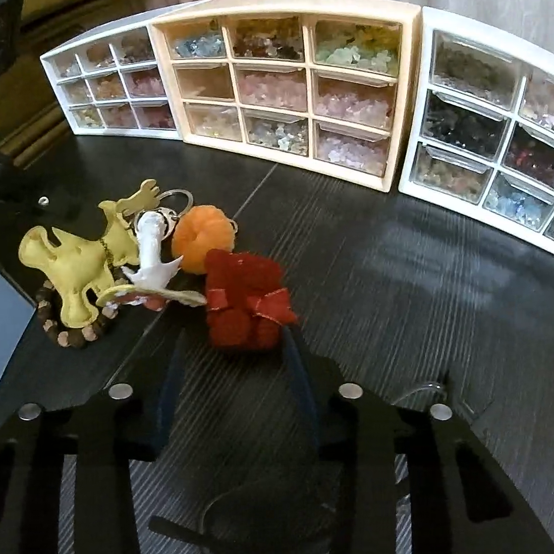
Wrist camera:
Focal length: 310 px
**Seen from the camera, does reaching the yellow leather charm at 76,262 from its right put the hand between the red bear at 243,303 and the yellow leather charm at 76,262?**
yes

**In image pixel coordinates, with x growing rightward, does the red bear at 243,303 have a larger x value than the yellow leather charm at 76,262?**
yes

